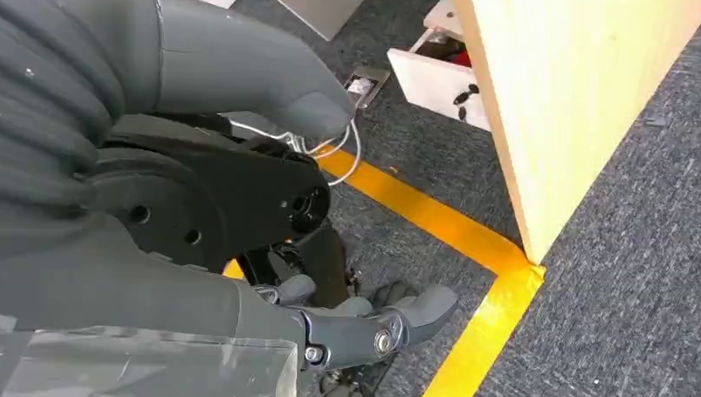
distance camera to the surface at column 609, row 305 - 21.1 inches
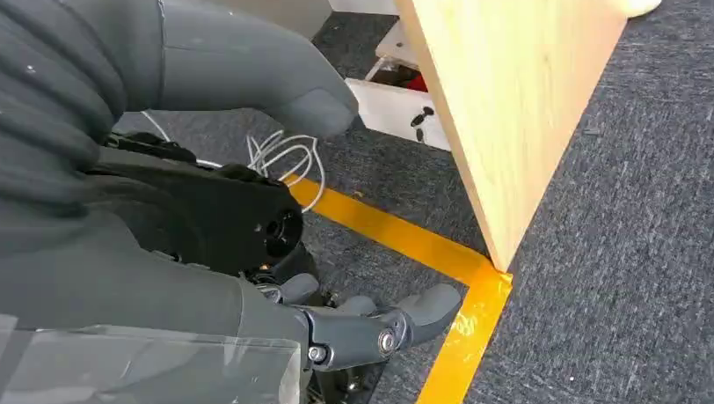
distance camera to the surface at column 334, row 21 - 48.6 inches
